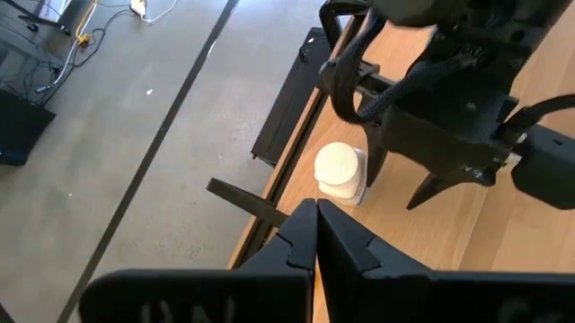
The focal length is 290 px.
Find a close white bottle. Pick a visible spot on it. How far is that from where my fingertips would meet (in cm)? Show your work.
Where the fingertips would meet: pixel (316, 215), depth ≈ 11.0 cm
Close white bottle: pixel (340, 160), depth ≈ 25.8 cm
Forward = object depth − fingertip depth = 25.8 − 11.0 = 14.8 cm
Right of the fingertips ≈ 3.5 cm
Down from the fingertips ≈ -2.3 cm
Straight-line distance = √(forward² + right² + down²) = √(14.8² + 3.5² + (-2.3)²) = 15.4 cm
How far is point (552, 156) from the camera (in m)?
0.171
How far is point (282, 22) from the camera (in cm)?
154.7
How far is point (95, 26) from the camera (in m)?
2.240
